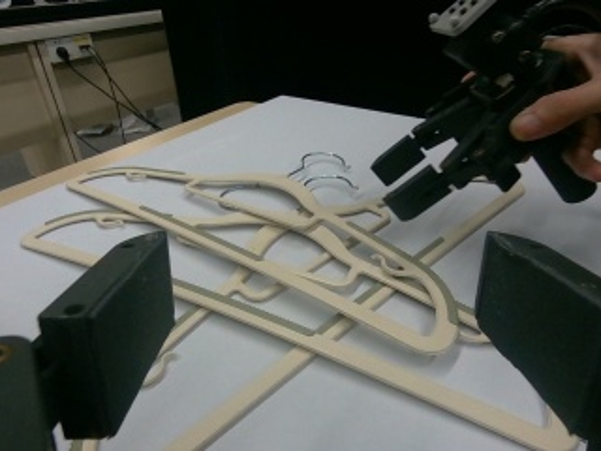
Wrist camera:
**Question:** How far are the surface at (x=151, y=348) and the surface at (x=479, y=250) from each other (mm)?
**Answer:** 294

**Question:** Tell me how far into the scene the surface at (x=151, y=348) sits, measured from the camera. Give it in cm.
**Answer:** 8.5

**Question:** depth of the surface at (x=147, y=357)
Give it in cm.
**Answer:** 8.3

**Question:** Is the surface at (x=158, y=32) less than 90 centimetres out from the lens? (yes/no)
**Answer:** no

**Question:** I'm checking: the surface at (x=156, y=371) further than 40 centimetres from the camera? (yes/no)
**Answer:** no

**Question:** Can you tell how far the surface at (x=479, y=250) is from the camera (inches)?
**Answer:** 12.7

